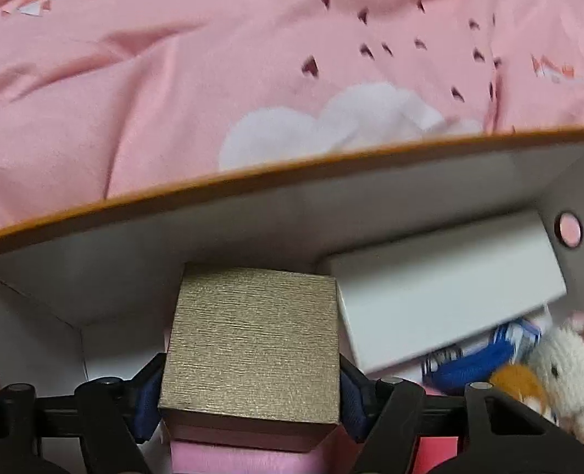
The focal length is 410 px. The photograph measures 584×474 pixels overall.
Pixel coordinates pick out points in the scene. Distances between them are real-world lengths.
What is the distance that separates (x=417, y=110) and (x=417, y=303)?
0.394 ft

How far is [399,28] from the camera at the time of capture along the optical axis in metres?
0.310

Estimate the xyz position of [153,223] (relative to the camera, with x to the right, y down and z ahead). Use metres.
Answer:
(-0.042, -0.005, 0.122)

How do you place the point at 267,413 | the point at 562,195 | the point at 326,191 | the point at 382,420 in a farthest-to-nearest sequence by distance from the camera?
1. the point at 562,195
2. the point at 326,191
3. the point at 267,413
4. the point at 382,420

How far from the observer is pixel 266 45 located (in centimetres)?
22.8

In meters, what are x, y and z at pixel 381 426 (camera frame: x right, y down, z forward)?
(0.019, 0.039, 0.077)

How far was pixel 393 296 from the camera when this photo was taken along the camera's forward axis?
0.202 metres

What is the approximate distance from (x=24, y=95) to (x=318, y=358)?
8.47 inches

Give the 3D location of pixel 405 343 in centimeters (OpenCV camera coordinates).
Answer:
(5.7, 5.1, 19.3)

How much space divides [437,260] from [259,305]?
0.384ft

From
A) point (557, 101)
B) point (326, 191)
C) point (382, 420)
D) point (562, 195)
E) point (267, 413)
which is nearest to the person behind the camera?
point (382, 420)

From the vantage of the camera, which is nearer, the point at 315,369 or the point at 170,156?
the point at 315,369

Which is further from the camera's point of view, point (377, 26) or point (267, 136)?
point (377, 26)

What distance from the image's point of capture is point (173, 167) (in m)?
0.203

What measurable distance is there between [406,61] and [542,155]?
14.6 centimetres

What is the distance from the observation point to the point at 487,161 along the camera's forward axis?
15.6cm

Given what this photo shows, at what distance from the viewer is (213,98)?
0.704ft

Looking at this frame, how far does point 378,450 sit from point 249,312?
78mm

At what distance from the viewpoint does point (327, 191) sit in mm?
140

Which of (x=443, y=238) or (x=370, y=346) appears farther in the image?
(x=443, y=238)

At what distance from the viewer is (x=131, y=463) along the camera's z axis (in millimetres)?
60

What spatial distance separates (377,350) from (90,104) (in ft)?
0.638

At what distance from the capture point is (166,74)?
0.745ft
